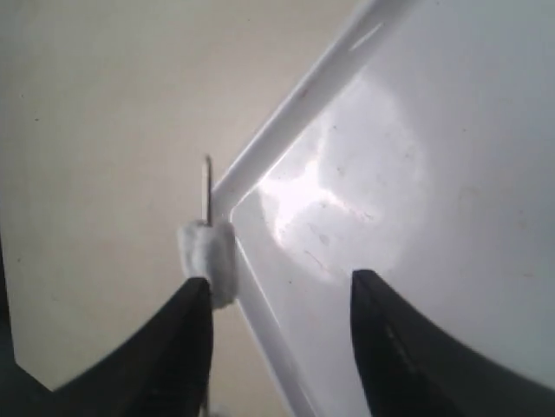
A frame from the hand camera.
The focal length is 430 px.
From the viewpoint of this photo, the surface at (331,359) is 9 in away.
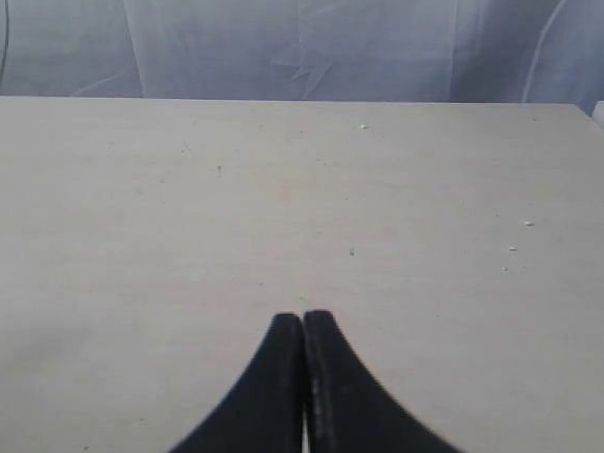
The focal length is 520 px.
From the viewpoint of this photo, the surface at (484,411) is 12 in away.
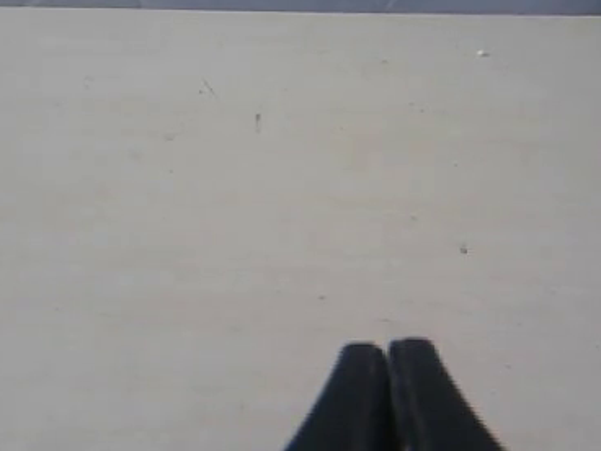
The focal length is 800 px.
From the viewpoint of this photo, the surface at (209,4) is 32 in away.
